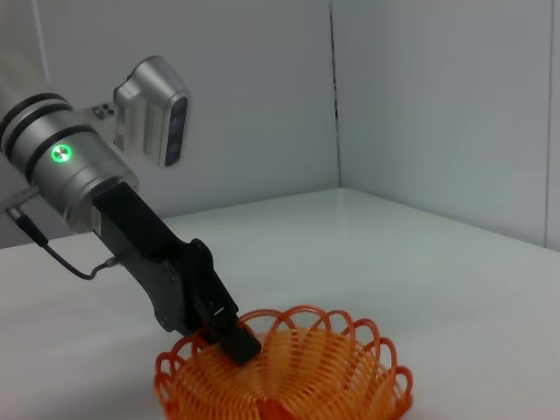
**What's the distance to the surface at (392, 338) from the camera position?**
488 mm.

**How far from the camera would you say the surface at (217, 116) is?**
923 mm.

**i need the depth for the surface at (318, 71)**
974 mm.

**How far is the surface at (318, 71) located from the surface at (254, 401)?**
670 mm.

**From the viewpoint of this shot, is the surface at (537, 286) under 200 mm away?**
Nope.

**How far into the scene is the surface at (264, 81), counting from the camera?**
942 mm.

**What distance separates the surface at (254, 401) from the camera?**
387 mm.

